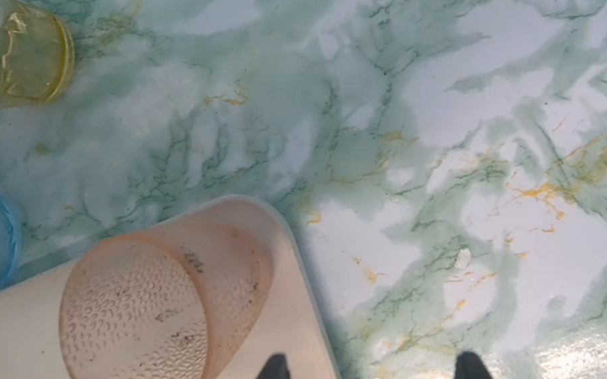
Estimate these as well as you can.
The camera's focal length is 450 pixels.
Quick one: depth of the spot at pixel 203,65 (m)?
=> 0.275 m.
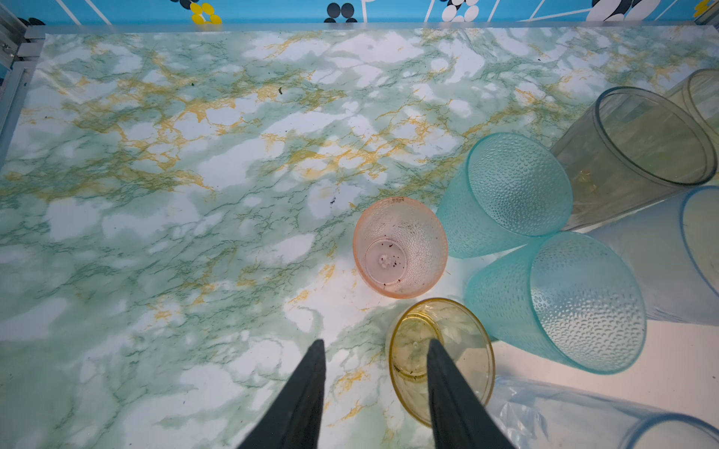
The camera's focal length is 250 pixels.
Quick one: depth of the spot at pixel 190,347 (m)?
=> 0.220 m.
